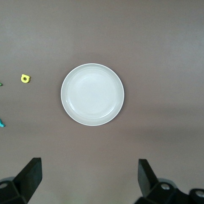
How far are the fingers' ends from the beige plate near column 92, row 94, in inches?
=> 15 inches
